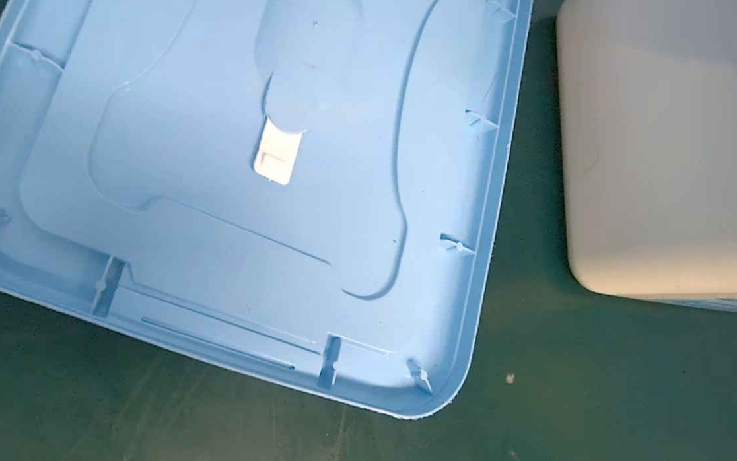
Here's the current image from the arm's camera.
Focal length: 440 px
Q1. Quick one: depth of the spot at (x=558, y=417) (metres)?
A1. 0.274

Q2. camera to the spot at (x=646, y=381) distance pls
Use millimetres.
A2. 315

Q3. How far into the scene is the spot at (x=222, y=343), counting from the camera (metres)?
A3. 0.181

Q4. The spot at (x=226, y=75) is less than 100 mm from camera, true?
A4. nope

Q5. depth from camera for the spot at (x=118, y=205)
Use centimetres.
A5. 17.0

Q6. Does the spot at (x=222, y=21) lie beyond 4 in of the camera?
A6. yep

